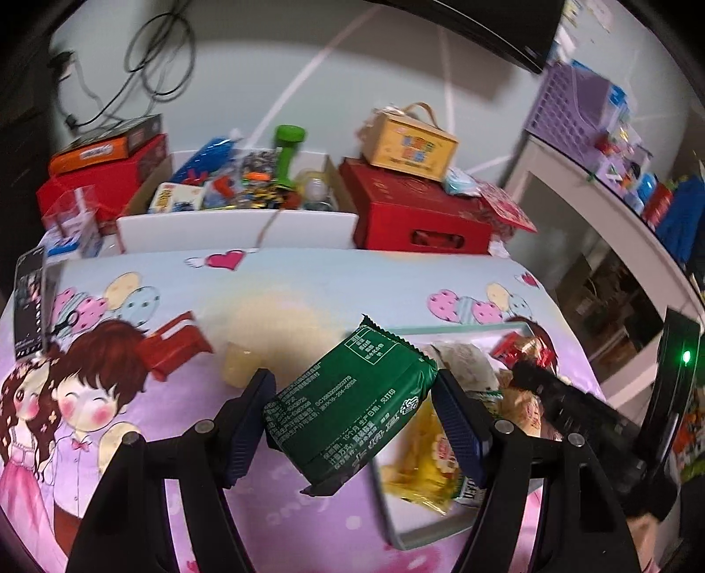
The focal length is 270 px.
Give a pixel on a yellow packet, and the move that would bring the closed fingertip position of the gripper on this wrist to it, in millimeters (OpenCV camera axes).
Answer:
(422, 462), offset (61, 99, 64)

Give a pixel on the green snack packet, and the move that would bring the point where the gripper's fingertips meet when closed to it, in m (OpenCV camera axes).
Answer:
(352, 405), offset (0.001, 0.003, -0.035)

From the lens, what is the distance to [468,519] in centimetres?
18.9

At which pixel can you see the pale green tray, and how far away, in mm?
[398,529], 179 mm

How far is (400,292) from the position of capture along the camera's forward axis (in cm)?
38.8

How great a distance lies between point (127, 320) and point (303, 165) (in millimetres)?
541

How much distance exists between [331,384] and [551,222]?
1.37 meters

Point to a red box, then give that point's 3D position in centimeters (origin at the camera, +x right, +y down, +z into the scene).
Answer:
(419,220), at (13.4, -16.3, 50.4)

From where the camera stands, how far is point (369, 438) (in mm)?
86

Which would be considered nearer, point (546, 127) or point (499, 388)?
point (499, 388)

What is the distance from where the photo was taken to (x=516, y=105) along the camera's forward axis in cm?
54.4

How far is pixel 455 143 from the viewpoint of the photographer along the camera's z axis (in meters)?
0.54

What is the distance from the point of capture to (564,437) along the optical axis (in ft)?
0.33

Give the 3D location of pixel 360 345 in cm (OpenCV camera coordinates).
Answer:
(0.4, 1.9, 11.9)

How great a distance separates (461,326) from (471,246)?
32.3 cm

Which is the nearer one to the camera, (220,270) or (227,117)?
(220,270)

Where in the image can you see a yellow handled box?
[409, 147]

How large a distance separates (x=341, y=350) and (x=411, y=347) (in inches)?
1.21

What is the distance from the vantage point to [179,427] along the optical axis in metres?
0.19

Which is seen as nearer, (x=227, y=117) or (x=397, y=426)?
(x=397, y=426)

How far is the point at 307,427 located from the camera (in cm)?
9.1

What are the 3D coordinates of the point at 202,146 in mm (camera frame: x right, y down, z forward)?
(-364, -382, 508)

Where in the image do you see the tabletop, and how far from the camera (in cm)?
(273, 282), 34.0 cm
